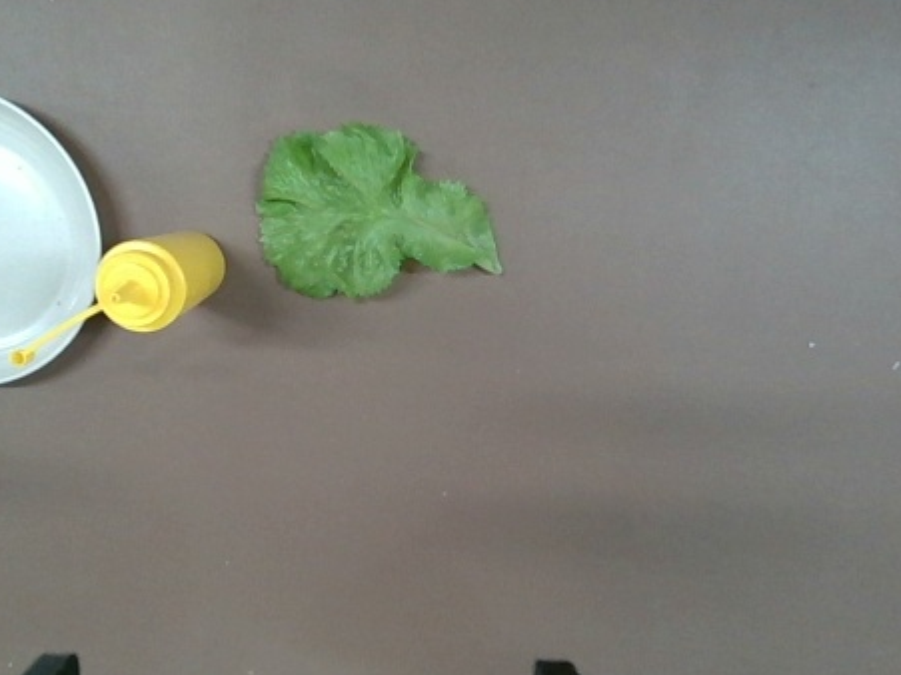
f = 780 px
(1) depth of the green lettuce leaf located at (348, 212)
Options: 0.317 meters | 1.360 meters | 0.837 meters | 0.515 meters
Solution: 0.515 meters
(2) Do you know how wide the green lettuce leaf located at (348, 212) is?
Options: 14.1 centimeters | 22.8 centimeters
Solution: 14.1 centimeters
